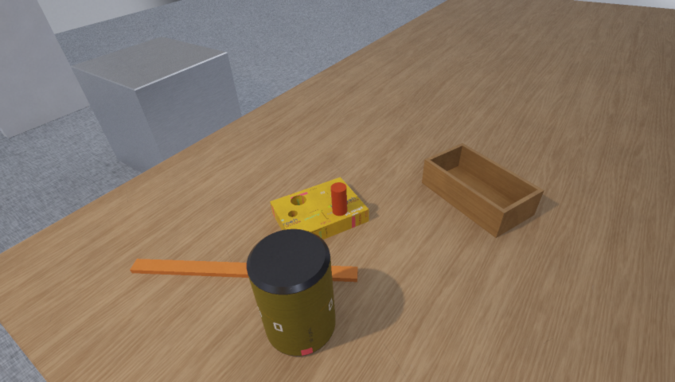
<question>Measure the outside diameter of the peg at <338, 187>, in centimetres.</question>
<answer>Roughly 2 cm</answer>
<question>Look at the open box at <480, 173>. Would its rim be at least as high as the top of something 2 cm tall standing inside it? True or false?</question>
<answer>True</answer>
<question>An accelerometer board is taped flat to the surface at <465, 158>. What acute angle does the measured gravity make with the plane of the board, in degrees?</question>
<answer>Roughly 0 deg</answer>
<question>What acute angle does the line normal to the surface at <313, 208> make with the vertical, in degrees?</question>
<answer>Roughly 0 deg</answer>
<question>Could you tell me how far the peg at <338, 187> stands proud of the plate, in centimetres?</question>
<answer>Roughly 4 cm</answer>
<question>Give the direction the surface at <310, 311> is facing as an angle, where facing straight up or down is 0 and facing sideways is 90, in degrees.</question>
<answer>Roughly 90 deg</answer>
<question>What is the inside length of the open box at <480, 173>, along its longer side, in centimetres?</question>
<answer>Roughly 13 cm</answer>
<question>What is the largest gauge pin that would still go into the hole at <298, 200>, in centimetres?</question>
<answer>Roughly 2 cm</answer>
